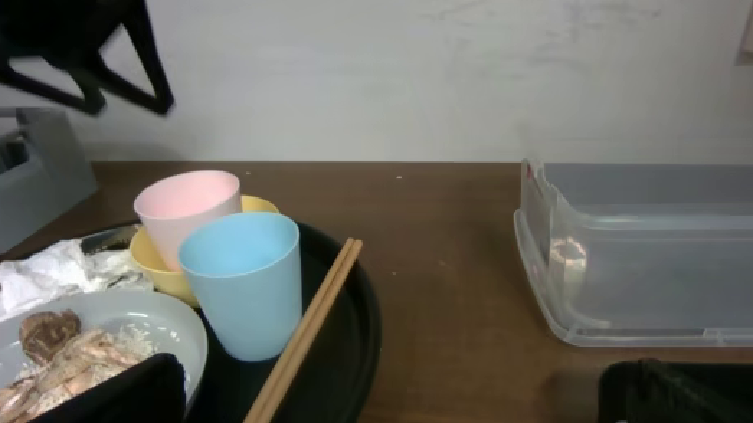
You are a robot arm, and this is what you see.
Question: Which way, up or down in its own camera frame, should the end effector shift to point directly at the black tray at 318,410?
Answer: down

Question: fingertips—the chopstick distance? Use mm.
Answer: 225 mm

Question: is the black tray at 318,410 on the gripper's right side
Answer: nope

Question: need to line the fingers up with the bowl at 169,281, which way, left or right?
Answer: left

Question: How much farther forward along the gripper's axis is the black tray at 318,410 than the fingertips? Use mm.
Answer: 138 mm

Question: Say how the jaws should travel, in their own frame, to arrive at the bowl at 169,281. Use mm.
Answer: left 178 mm, down 125 mm, forward 223 mm

